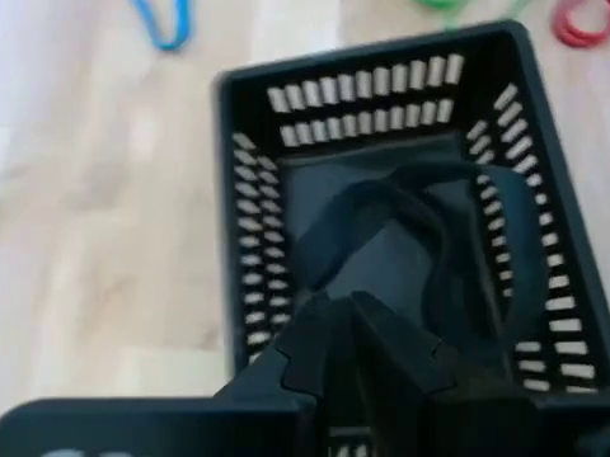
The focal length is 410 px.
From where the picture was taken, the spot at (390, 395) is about 74 mm away.
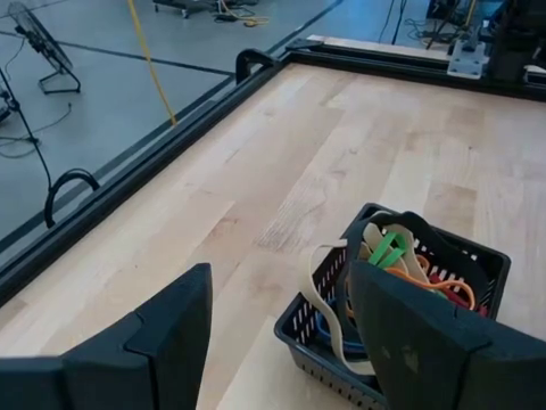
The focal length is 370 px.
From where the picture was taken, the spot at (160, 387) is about 60 mm away.
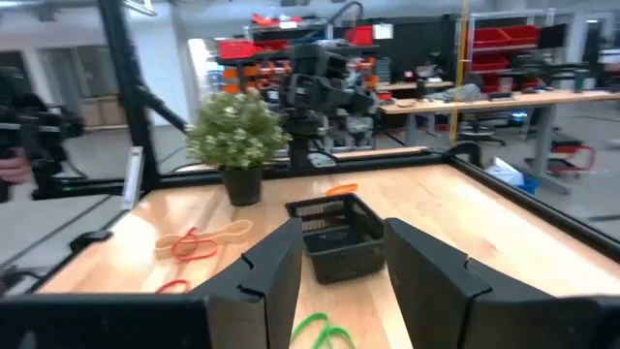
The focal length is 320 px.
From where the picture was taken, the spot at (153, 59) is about 4346 mm away.
